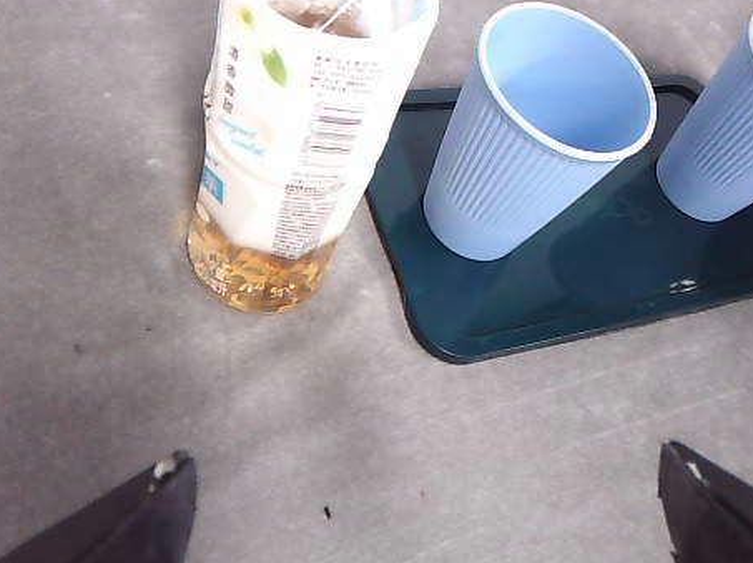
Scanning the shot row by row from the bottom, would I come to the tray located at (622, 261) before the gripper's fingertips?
No.

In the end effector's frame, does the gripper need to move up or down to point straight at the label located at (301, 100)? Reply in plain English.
Move up.

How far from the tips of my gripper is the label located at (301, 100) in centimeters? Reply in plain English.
About 13.3 cm.

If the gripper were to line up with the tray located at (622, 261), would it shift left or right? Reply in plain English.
I'm going with right.

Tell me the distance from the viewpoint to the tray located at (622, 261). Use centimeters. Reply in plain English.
Close to 41.4 cm.

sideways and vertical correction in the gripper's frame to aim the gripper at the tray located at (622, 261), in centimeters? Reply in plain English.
It's 10.5 cm right and 6.0 cm down.

